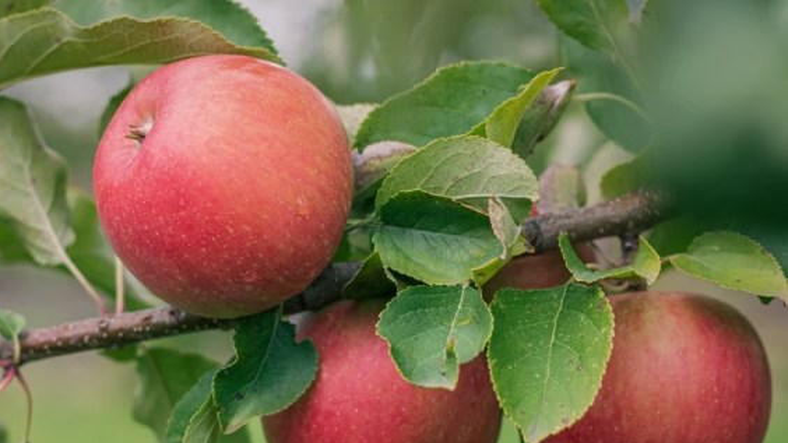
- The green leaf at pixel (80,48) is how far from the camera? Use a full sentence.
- Relative to the camera, the green leaf at pixel (80,48) sits at a depth of 51.2 centimeters.
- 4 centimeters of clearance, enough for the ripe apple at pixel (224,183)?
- No.
